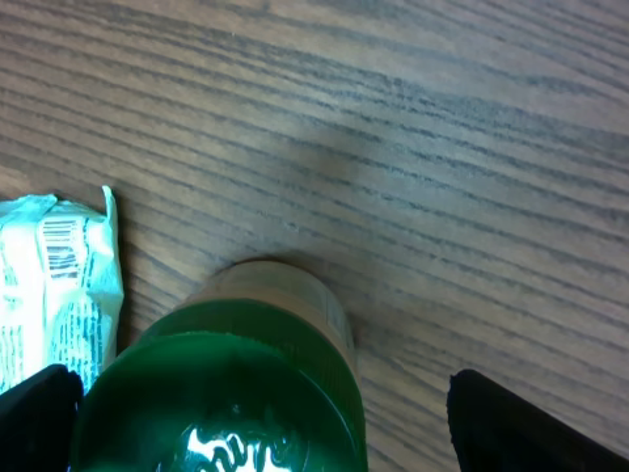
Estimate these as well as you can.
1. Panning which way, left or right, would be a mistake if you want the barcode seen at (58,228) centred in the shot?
Right
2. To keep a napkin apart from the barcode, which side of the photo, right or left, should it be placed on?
Right
